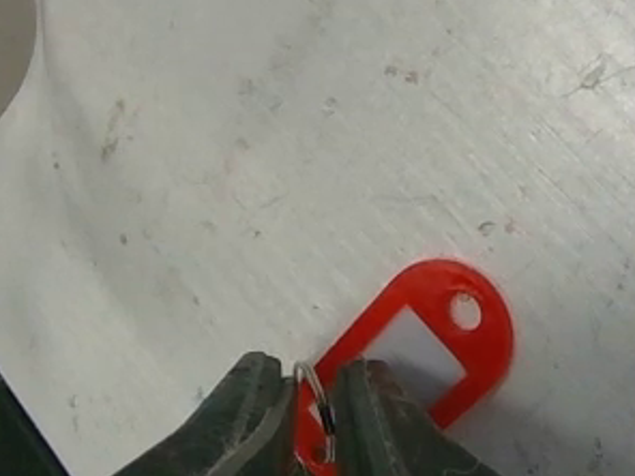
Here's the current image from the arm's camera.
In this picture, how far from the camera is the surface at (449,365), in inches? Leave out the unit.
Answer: 5.7
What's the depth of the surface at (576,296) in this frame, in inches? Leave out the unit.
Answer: 5.1
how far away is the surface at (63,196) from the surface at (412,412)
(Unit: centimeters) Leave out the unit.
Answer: 11.0
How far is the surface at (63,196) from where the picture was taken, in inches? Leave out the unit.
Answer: 7.7
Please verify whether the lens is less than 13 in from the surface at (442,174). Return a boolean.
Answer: true
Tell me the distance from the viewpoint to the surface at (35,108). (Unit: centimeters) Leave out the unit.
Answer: 19.6
